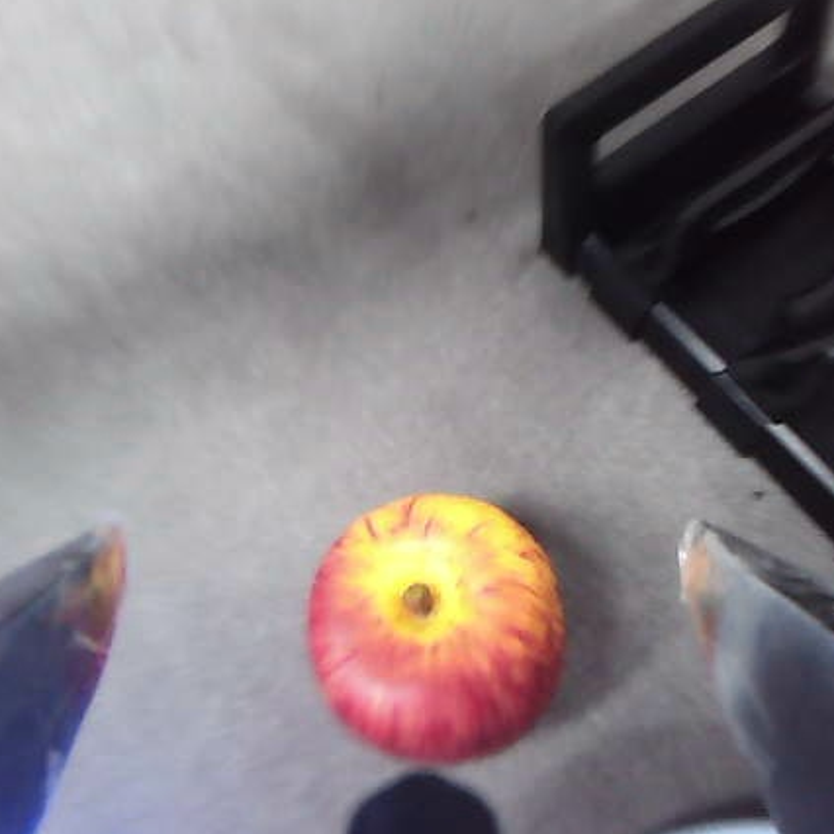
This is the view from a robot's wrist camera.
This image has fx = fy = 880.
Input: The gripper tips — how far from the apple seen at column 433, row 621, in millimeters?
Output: About 94 millimeters
